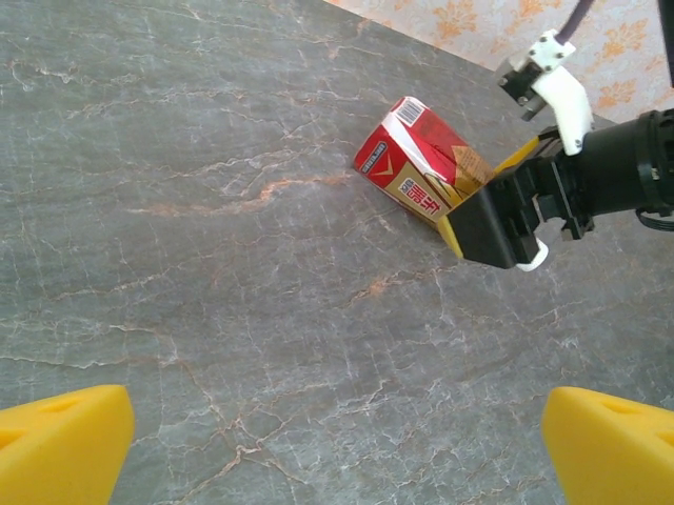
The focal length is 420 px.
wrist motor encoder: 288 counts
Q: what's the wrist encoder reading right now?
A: 288 counts
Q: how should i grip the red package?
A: gently, so it doesn't get crushed
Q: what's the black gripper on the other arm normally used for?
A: grabbing and holding things
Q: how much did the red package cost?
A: i can't tell the price from a photo.
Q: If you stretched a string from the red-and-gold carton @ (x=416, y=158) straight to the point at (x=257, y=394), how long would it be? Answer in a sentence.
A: They're about 0.208m apart.
